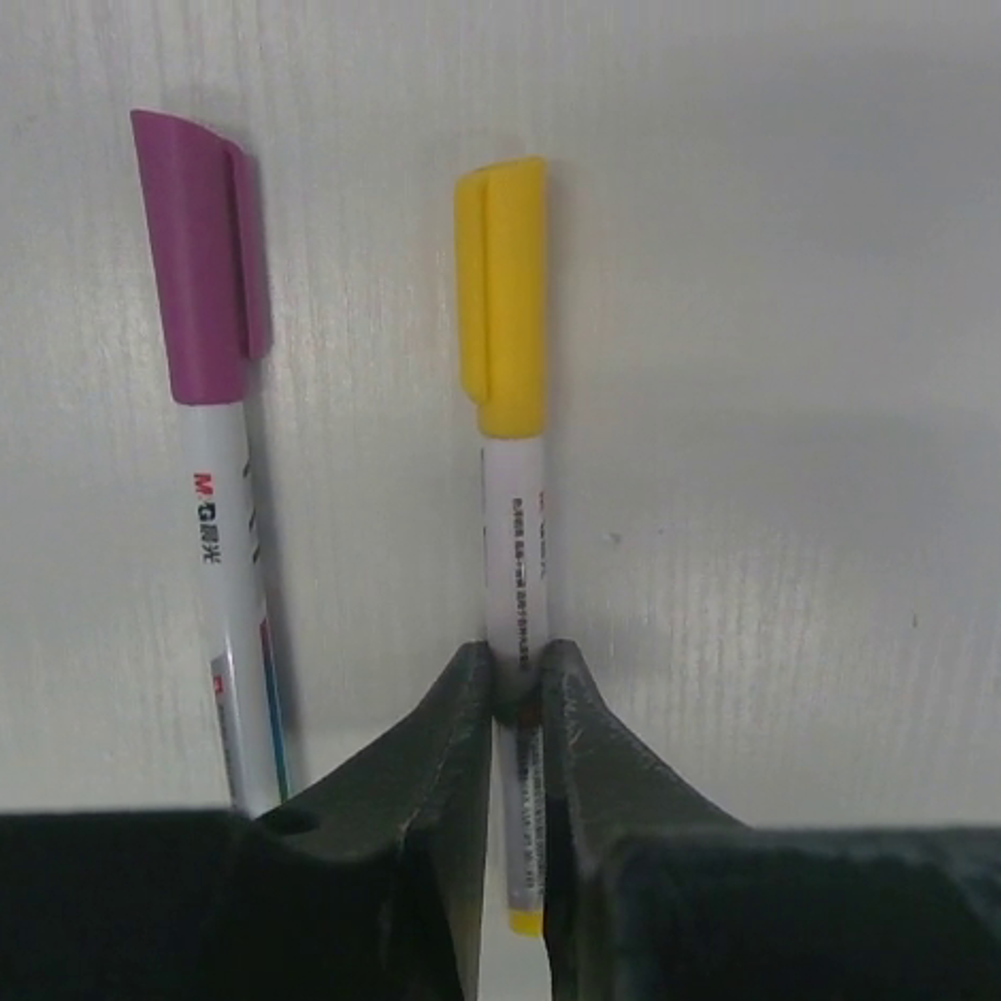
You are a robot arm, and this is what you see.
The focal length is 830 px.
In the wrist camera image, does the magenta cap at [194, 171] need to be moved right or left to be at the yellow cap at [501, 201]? right
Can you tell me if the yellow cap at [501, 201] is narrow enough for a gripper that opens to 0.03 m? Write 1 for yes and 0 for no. 1
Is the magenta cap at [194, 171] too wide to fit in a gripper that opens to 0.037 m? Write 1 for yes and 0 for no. 0
